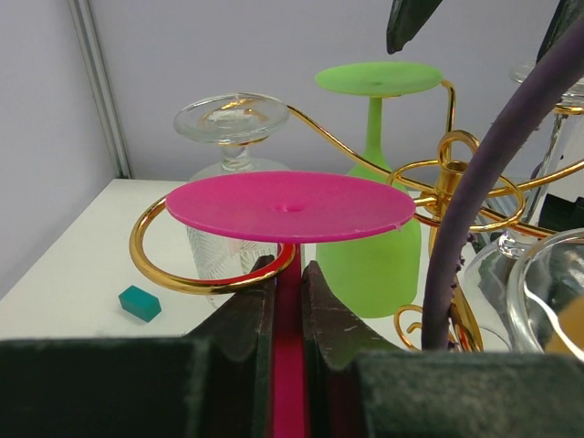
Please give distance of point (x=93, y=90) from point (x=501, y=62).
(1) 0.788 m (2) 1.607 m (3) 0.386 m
1
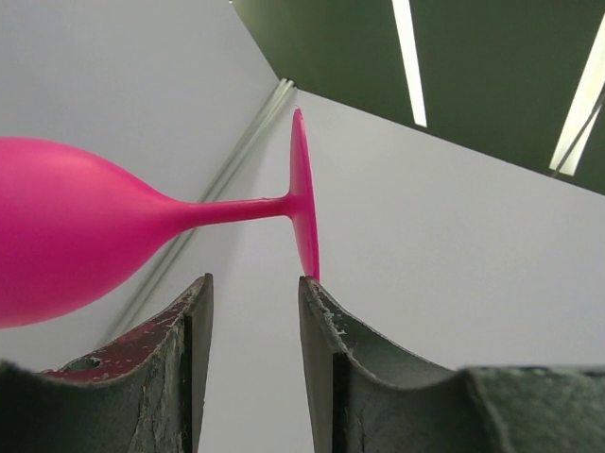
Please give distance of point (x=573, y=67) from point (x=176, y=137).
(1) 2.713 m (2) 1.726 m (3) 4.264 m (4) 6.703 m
2
